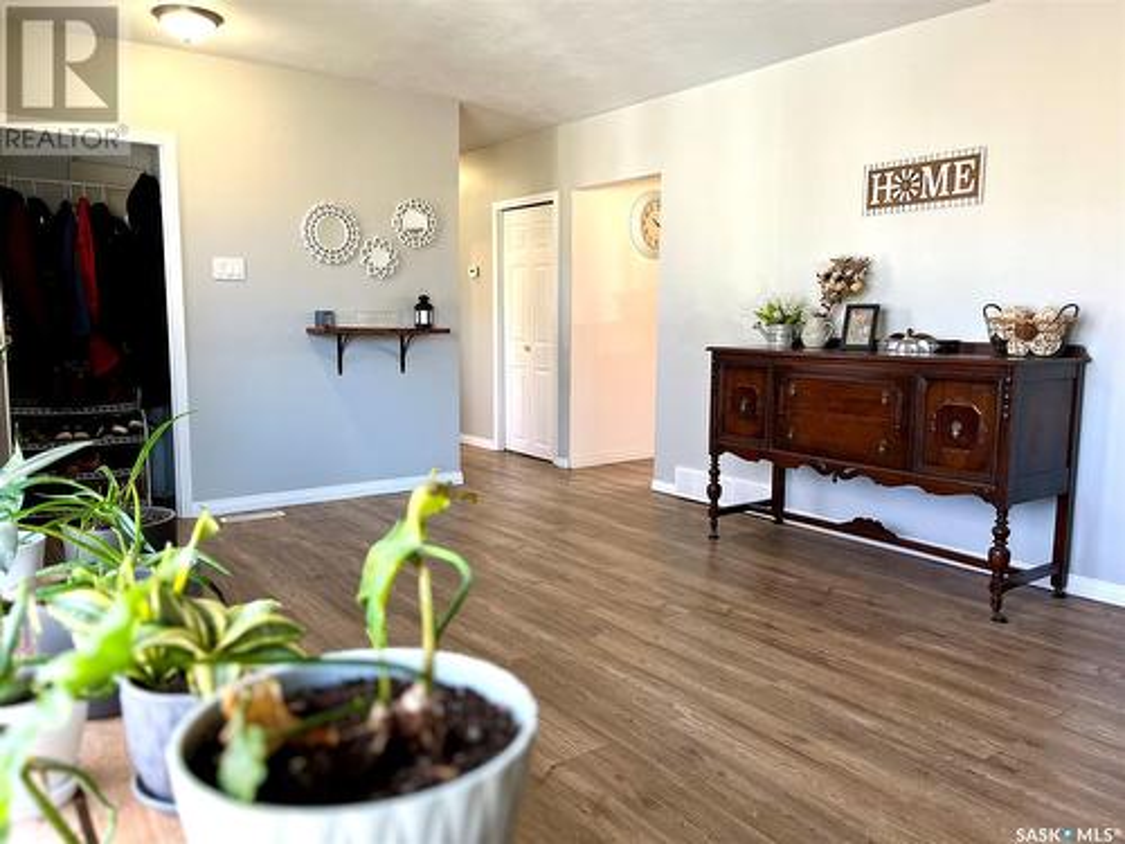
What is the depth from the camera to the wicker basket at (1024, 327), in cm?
315.0
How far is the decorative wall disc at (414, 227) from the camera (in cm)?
513.7
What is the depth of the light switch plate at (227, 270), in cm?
452.0
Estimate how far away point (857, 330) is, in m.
3.909
